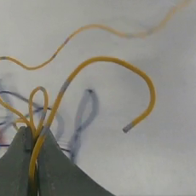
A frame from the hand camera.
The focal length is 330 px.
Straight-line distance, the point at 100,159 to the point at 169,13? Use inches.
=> My estimate is 4.9 inches.
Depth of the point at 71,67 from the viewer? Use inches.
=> Looks like 10.8 inches.
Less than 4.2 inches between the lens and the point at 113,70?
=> no
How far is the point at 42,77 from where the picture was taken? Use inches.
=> The camera is 11.0 inches from the point at 42,77.
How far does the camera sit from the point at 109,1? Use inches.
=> It's about 10.1 inches away.
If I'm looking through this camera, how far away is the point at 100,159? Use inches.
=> Somewhere near 11.0 inches.
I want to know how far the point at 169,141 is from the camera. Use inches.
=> Its depth is about 10.4 inches.
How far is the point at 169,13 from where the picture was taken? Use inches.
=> Roughly 9.8 inches.
